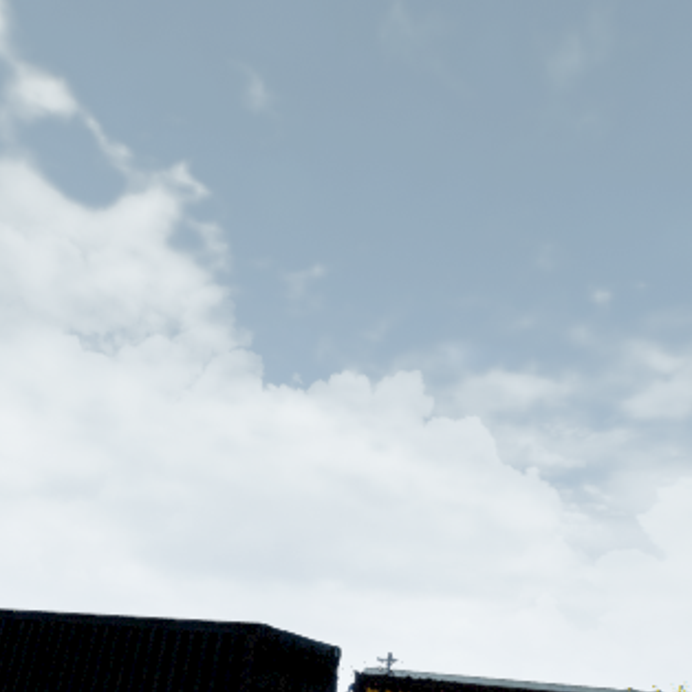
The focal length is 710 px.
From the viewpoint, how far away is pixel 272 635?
1089 cm

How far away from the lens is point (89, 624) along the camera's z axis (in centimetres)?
1237

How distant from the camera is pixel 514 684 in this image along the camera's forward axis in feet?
186

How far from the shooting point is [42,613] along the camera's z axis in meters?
13.0

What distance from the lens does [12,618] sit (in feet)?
44.0
